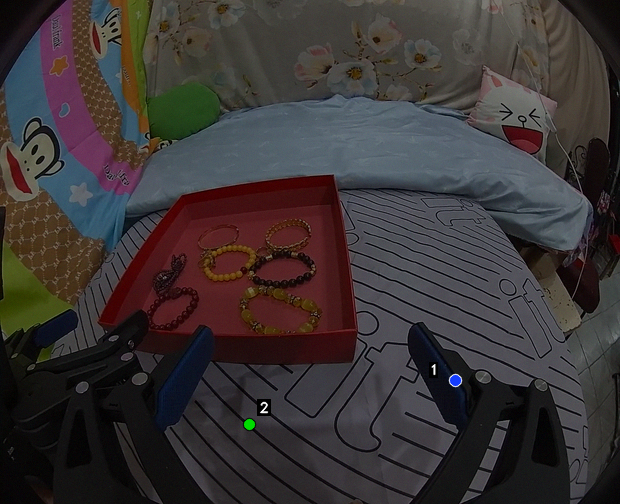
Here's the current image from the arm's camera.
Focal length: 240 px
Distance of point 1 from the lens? 2.5 inches
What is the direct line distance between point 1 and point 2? 5.9 inches
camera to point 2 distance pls 5.7 inches
